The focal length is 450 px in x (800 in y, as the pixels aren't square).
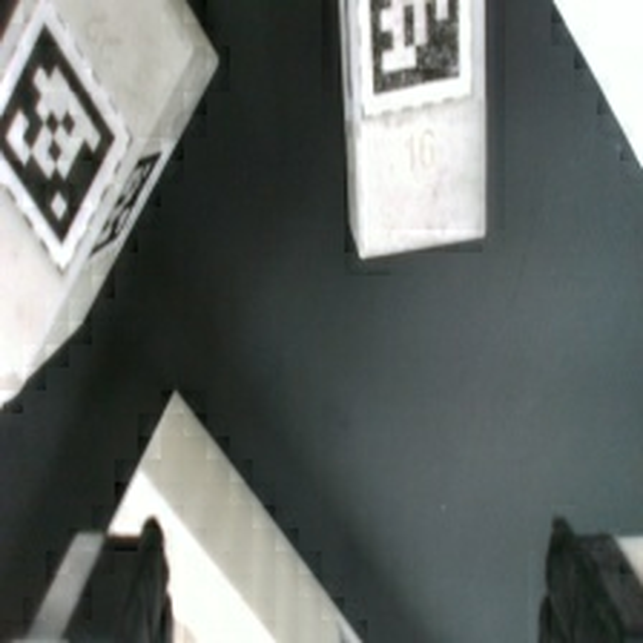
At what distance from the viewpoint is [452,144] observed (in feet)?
0.343

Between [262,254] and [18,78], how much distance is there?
0.210ft

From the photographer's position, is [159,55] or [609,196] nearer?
[159,55]

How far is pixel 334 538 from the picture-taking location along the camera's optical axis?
0.499 feet

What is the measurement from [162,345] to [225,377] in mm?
20

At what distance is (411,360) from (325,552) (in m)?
0.047

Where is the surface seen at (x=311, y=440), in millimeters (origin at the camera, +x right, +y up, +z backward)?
(-5, -23, -147)

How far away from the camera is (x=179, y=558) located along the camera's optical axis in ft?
0.385

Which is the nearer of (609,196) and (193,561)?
(193,561)

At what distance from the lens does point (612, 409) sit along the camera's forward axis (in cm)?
14.8

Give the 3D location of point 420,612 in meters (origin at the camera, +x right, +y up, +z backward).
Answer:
(0.033, -0.058, -0.157)

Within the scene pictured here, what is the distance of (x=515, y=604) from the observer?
158 millimetres

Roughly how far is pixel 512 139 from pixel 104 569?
121 millimetres

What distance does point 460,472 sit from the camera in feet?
0.492

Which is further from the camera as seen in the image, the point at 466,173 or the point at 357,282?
the point at 357,282

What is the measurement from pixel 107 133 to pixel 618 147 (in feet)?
0.461

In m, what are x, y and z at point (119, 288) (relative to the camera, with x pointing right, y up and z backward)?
(-0.063, 0.005, -0.137)

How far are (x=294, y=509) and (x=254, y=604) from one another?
0.030 meters

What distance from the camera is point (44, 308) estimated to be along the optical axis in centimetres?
10.7

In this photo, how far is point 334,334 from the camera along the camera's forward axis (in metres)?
0.142

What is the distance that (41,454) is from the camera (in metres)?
0.145
